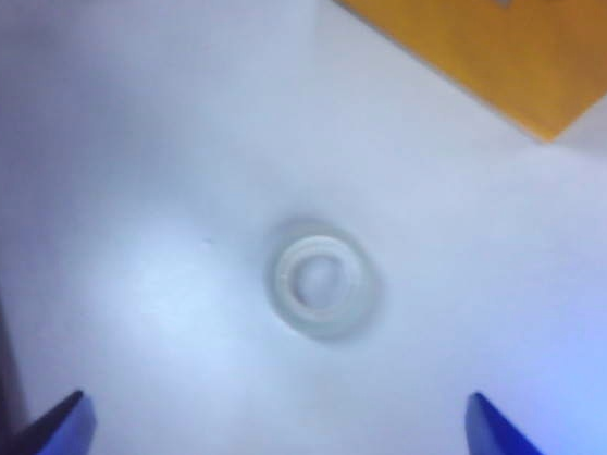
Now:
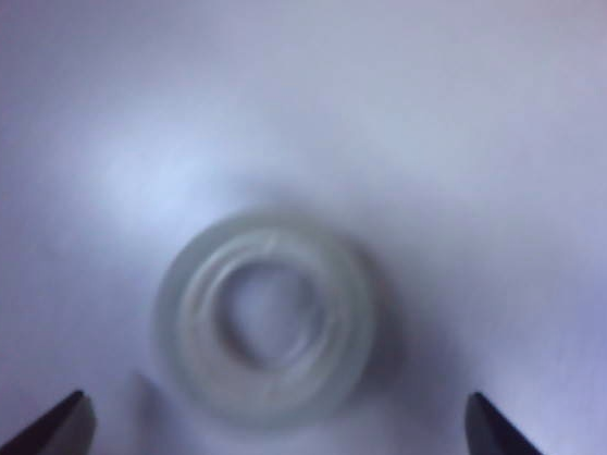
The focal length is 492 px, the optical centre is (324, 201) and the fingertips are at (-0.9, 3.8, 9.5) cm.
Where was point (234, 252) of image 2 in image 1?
[302, 248]
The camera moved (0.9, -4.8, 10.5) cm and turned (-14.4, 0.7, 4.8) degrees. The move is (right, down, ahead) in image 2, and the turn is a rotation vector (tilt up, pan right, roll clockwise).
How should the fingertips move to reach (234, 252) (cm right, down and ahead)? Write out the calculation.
In image 1: (302, 248)
Lens distortion: small
Corrected for the turn = (302, 248) rotated by (14.4, -0.7, -4.8) degrees = (295, 126)
Disparity in y = 126 - 252 = -126 px
Pixels from centre = 126 - 201 = -75 px
Depth = (focal length · move down - pixels from centre · move ahead) / disparity = (492 · (-4.8) - (-75) · 10.5) / (-126) = (-2361.6 - (-787.5)) / (-126) = -1574.1 / (-126) = 12.5 cm
Right of the camera = (x - centre x) · depth / focal length = (234 - 324) · 12.5 / 492 = -2.3 cm
Down from the camera = (y - centre y) · depth / focal length = (252 - 201) · 12.5 / 492 = 1.3 cm
From the fingertips = (right, down, depth) - fingertips = (-2.3, 1.3, 12.5) - (-0.9, 3.8, 9.5) = (-1.4, -2.5, 3.0) cm
Would the fingertips close on that exact spot? no
